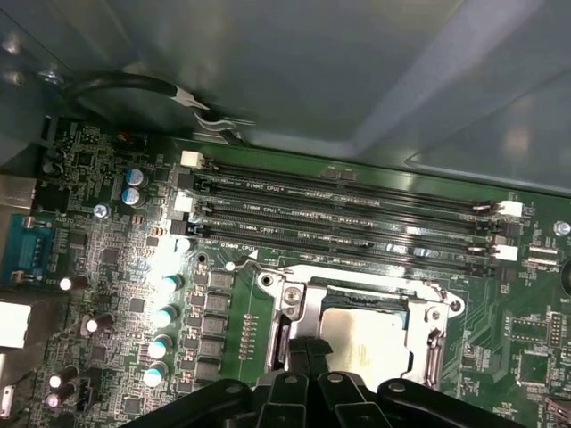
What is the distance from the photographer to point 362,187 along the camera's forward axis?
0.569 feet

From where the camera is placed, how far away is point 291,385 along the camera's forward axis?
107 millimetres

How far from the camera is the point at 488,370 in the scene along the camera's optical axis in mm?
174

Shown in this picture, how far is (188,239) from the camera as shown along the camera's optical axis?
0.536 feet

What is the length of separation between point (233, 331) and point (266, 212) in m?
0.06

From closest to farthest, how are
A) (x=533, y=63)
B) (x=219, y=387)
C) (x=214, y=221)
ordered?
(x=533, y=63)
(x=219, y=387)
(x=214, y=221)

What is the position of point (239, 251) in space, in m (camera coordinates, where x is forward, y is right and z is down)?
(0.170, -0.021, 0.016)

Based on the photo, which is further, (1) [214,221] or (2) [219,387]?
(1) [214,221]

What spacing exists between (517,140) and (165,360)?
0.17 meters

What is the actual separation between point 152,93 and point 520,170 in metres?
0.16

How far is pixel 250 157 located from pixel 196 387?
0.11m

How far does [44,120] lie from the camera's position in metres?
0.13

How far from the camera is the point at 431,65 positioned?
0.285 ft

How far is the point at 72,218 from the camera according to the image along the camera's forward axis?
0.544 feet

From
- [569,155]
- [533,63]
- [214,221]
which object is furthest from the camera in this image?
[214,221]

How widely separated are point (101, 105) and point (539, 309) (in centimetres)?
22.3

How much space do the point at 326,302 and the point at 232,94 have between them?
100mm

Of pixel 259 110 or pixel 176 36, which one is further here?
pixel 259 110

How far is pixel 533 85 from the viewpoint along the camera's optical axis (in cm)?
8.5

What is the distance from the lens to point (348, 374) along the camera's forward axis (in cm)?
12.0

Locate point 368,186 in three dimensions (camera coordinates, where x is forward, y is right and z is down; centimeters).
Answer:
(17.4, 4.2, -1.5)

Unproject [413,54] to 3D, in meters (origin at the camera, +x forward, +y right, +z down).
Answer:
(0.086, 0.032, -0.040)

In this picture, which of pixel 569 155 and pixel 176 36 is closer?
pixel 176 36
